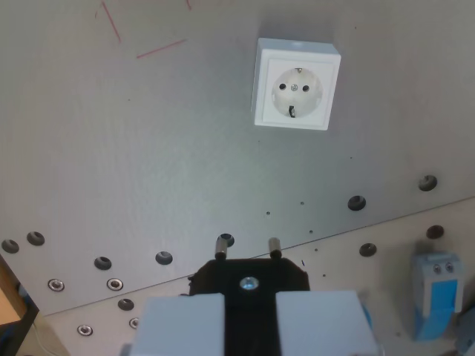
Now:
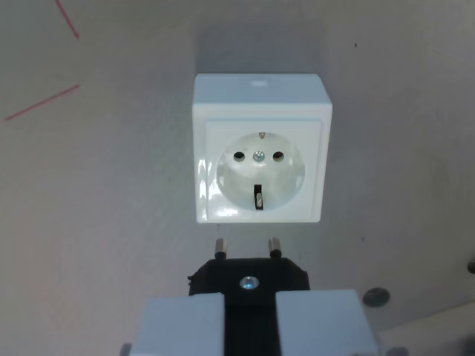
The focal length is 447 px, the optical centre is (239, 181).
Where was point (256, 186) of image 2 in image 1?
[290, 106]
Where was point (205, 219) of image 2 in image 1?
[260, 122]
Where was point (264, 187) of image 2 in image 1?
[295, 107]
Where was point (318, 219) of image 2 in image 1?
[326, 128]
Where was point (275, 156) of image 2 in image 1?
[304, 89]
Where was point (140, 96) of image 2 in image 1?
[222, 49]
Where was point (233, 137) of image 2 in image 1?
[283, 69]
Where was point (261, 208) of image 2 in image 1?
[294, 116]
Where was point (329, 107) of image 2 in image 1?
[339, 57]
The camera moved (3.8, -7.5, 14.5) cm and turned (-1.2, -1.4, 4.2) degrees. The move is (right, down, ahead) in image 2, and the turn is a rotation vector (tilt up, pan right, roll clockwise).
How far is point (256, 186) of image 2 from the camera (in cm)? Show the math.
Match in image 1: (290, 106)
Lens distortion: small
Corrected for the turn = (290, 106) rotated by (1.2, 1.4, -4.2) degrees = (295, 92)
Parallax in y = 92 - 186 = -94 px
Pixels from centre = 92 - 181 = -89 px
Depth = (focal length × move down - pixels from centre × move ahead) / parallax = (447 × (-7.5) - (-89) × 14.5) / (-94) = (-3352.5 - (-1290.5)) / (-94) = -2062 / (-94) = 21.9 cm
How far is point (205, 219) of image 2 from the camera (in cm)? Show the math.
Match in image 1: (260, 122)
Lens distortion: small
Corrected for the turn = (260, 122) rotated by (1.2, 1.4, -4.2) degrees = (266, 111)
Parallax in y = 111 - 219 = -108 px
Pixels from centre = 111 - 181 = -70 px
Depth = (focal length × move down - pixels from centre × move ahead) / parallax = (447 × (-7.5) - (-70) × 14.5) / (-108) = (-3352.5 - (-1015)) / (-108) = -2337.5 / (-108) = 21.6 cm
